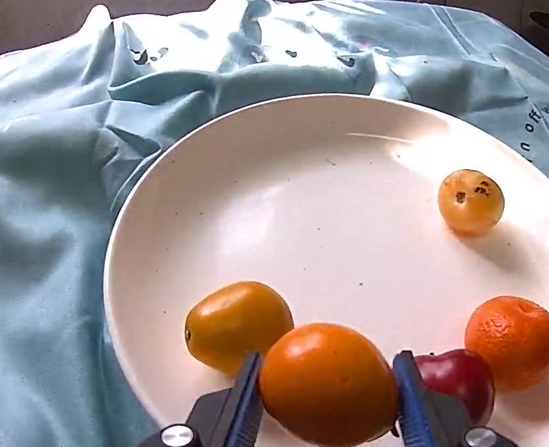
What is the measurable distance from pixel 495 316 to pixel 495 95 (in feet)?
0.81

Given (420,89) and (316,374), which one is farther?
(420,89)

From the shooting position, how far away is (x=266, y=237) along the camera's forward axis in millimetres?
215

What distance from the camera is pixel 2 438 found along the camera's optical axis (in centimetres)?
11.0

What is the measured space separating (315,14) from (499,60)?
0.725 feet

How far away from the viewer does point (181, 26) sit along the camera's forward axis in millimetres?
406

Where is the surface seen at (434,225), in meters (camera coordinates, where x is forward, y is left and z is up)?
(0.223, -0.092, 0.000)

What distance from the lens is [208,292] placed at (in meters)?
0.19

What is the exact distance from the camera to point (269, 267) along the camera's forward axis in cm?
20.2

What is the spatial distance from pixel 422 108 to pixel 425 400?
22.4cm

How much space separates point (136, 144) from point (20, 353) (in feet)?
0.47

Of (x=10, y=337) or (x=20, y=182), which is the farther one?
(x=20, y=182)

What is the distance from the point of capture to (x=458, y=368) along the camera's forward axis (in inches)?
4.96

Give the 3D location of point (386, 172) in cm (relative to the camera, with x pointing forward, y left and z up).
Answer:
(25.1, -7.0, 3.3)

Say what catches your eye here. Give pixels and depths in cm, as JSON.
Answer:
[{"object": "white plate", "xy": [301, 154], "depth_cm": 25.5}, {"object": "yellow-orange fruit", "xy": [238, 327], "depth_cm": 14.5}, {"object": "spotted yellow fruit", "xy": [470, 201], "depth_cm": 20.1}]

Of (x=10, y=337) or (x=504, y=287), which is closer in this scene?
(x=10, y=337)

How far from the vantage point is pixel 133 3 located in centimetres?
80.9

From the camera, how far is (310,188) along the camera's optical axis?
0.24 meters
